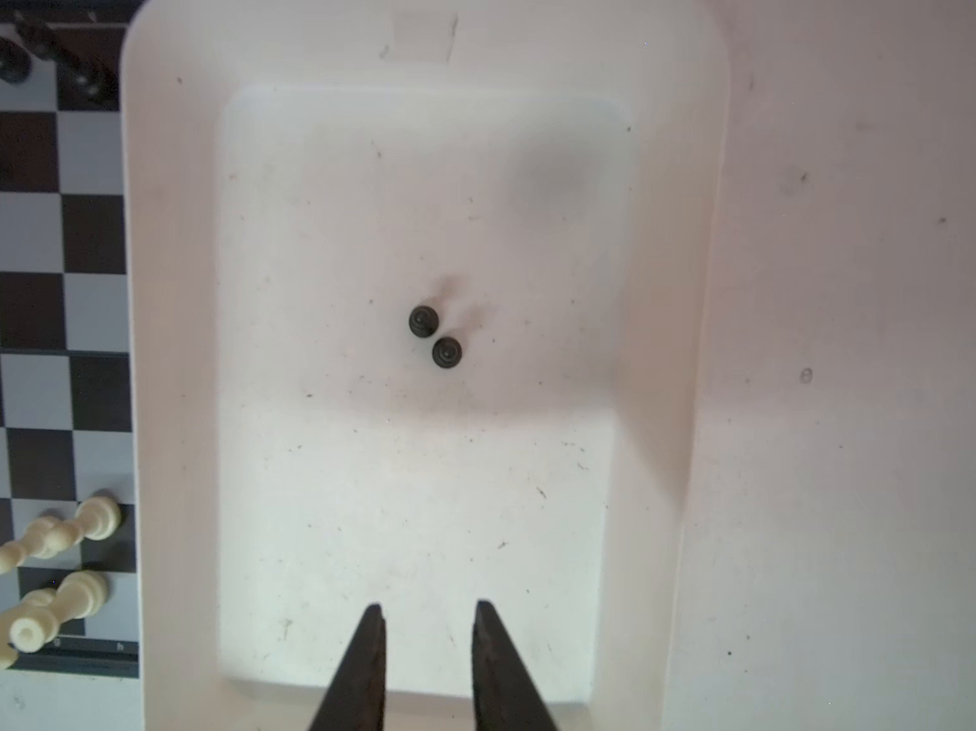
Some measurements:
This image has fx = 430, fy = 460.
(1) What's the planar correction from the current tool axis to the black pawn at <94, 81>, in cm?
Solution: Left 11.4cm / up 10.8cm
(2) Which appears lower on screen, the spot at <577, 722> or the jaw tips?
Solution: The spot at <577, 722>
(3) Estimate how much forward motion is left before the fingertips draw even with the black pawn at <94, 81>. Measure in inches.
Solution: ~4.7in
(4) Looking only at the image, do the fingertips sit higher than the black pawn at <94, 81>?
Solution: No
